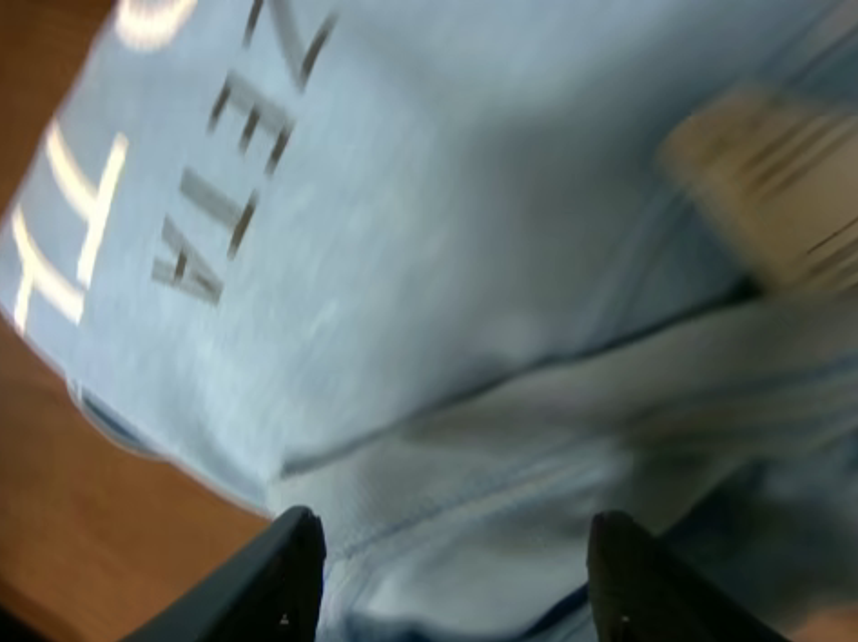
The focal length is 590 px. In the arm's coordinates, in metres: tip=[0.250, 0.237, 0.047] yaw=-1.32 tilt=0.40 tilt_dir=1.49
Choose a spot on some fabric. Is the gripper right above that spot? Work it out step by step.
Fabric: at (369, 282)
Going straight down, the gripper lands at: (484, 490)
Error right in the picture: about -0.021 m
Error up in the picture: about 0.037 m
Picture right, in the arm's axes = (cos(yaw), sin(yaw)) = (cos(-1.32), sin(-1.32)) = (0.248, -0.969)
Picture up, in the arm's axes = (-sin(yaw), cos(yaw)) = (0.969, 0.248)
Move = error right * picture right + error up * picture up = -0.021 * (0.248, -0.969) + 0.037 * (0.969, 0.248) = (0.031, 0.030) m
Goal = tip + move = (0.250, 0.237) + (0.031, 0.030) = (0.281, 0.267) m
Distance to move = sqrt(0.031^2 + 0.030^2) = 0.043 m
Lined up (within 0.02 m)? 0.043 >= 0.02, so no
